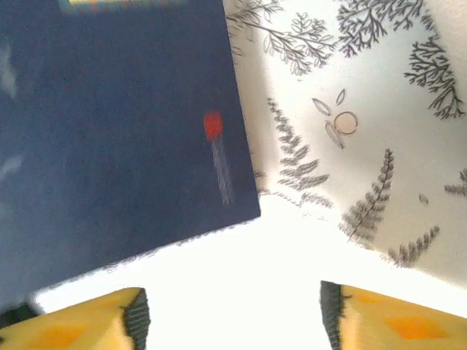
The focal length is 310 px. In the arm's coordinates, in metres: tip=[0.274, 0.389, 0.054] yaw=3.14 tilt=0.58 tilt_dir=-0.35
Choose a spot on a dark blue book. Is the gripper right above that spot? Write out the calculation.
Dark blue book: pixel (114, 155)
Where the gripper would land: (284, 250)
Gap right in the image ≈ -0.033 m
Gap up in the image ≈ 0.044 m
Image right, in the arm's axes = (cos(yaw), sin(yaw)) = (cos(3.14), sin(3.14)) = (-1.000, 0.002)
Image up, in the arm's axes = (-sin(yaw), cos(yaw)) = (-0.002, -1.000)
Move = gap right × image right + gap up × image up = -0.033 × (-1.000, 0.002) + 0.044 × (-0.002, -1.000) = (0.033, -0.044) m
Goal = tip + move = (0.274, 0.389) + (0.033, -0.044) = (0.307, 0.345) m
Distance to move = √(0.033² + (-0.044)²) = 0.055 m
Lined up (within 0.02 m)? 0.055 ≥ 0.02, so no
